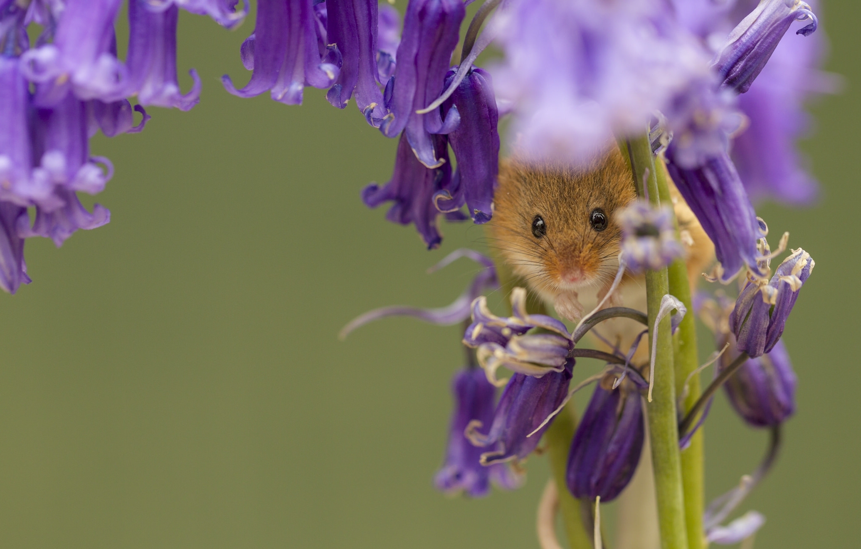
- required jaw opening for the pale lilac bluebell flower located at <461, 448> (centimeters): 1
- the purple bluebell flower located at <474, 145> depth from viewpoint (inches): 6
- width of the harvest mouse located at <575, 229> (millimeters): 27
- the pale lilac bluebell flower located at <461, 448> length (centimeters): 2
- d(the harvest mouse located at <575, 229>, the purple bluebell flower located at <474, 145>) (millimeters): 16
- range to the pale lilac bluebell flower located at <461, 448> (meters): 0.20
